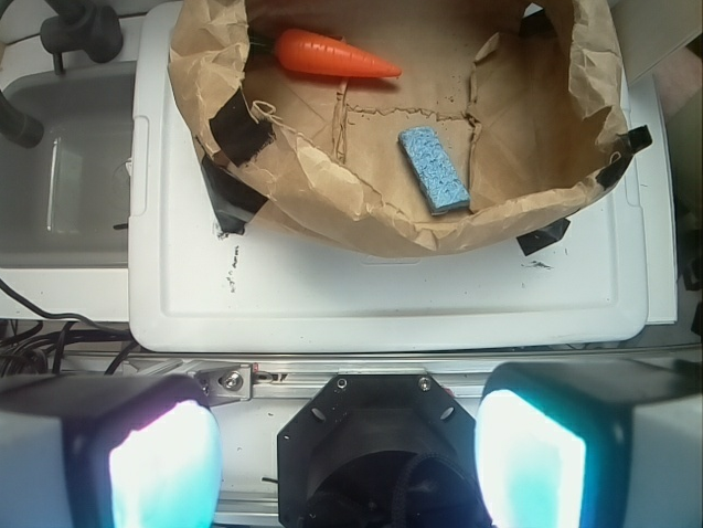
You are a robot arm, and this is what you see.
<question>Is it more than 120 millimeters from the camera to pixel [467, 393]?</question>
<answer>yes</answer>
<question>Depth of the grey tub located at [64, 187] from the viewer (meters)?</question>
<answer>0.315 meters</answer>
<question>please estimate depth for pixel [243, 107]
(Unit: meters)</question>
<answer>0.167 meters</answer>
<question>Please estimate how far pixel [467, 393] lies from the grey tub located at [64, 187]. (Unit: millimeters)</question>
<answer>400 millimeters</answer>
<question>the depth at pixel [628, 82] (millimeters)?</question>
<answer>298 millimeters</answer>
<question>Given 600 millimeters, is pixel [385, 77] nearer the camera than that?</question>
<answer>yes</answer>
